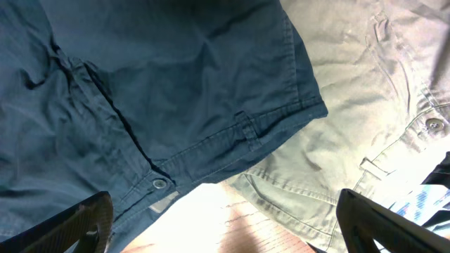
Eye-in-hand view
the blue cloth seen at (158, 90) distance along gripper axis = 143 mm
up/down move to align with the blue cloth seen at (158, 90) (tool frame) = Up by 10 mm
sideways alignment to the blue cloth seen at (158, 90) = Left by 63 mm
